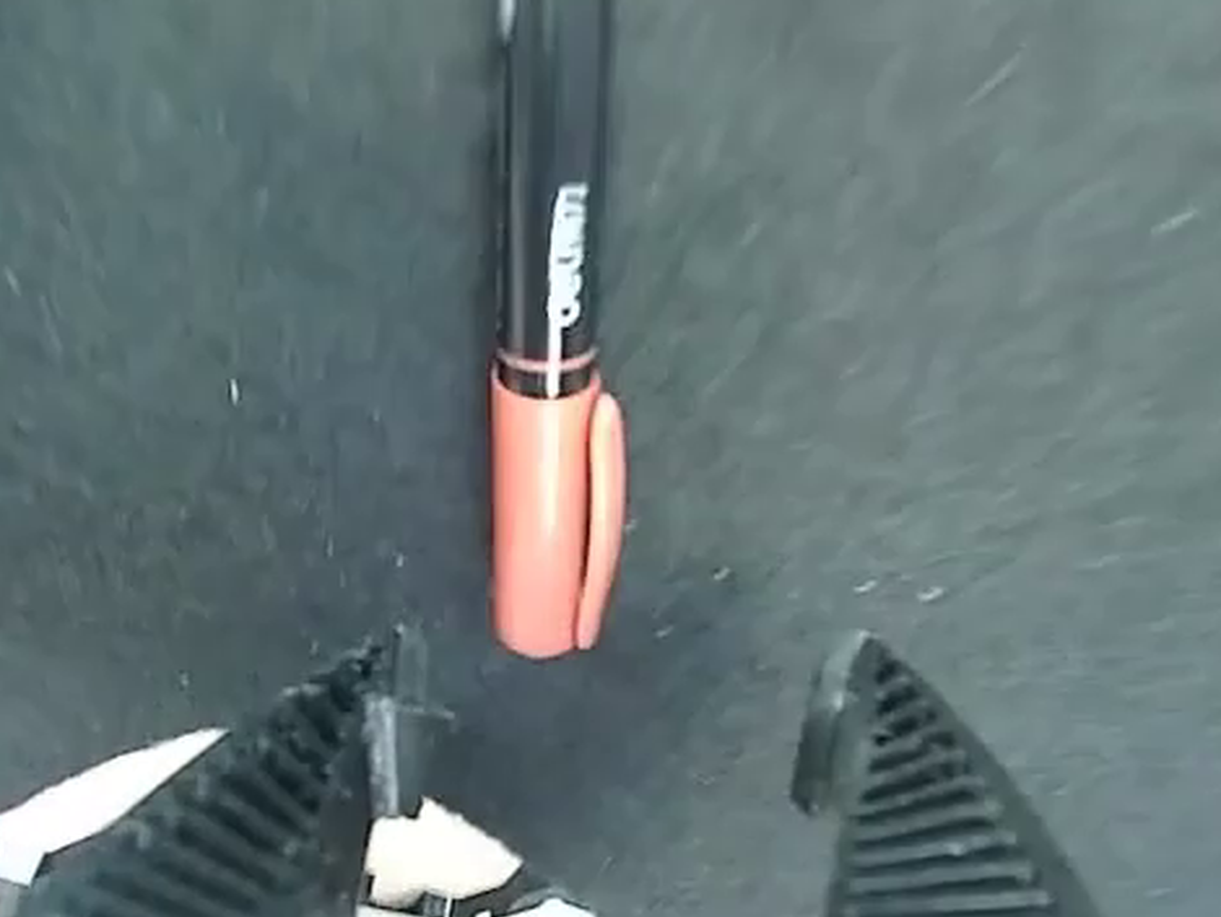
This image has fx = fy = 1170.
| measured depth of the orange cap | 14 cm |
